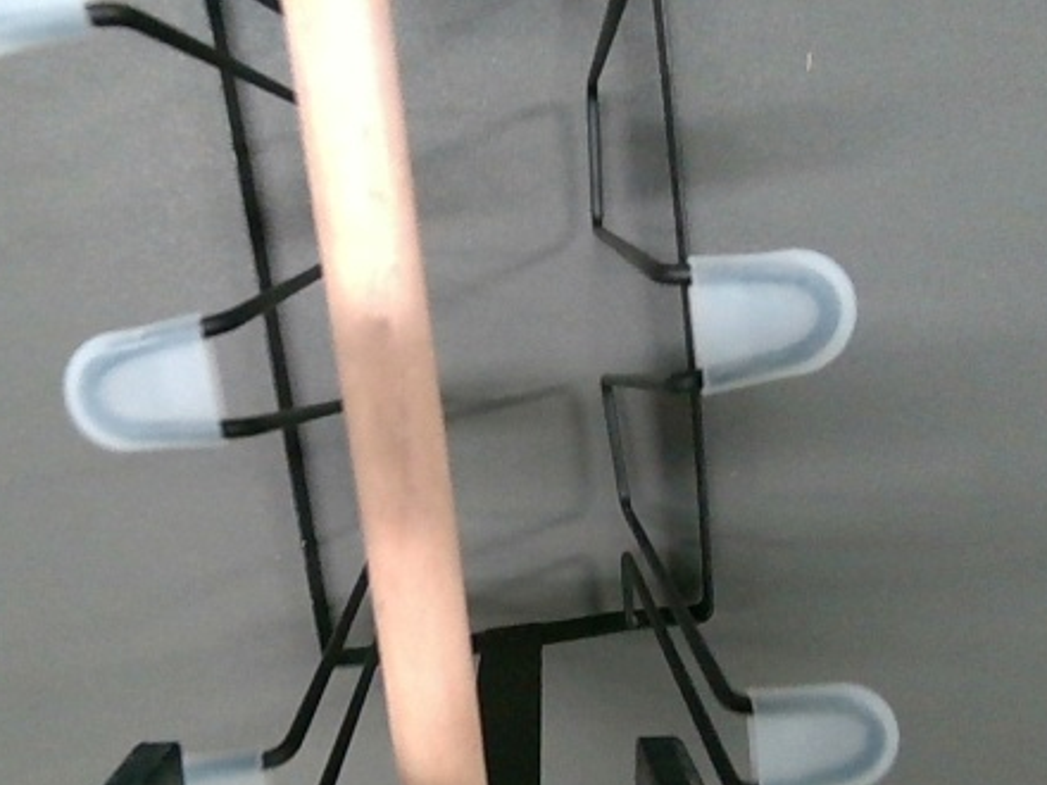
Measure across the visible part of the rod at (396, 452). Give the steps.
True span ~ 1.3 cm
Edges: (352, 459), (446, 446)
Span in the image = sqrt((446 - 352)**2 + (459 - 446)**2) = 95 px
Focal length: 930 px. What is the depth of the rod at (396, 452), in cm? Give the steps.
Distance from the camera = focal length * true span / span in the image = 930 * 1.3 / 95 = 12.7 cm
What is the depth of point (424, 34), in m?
0.28
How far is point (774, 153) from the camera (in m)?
0.28
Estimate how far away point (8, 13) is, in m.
0.13
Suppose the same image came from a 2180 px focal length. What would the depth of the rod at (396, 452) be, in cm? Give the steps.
Distance from the camera = focal length * true span / span in the image = 2180 * 1.3 / 95 = 29.8 cm
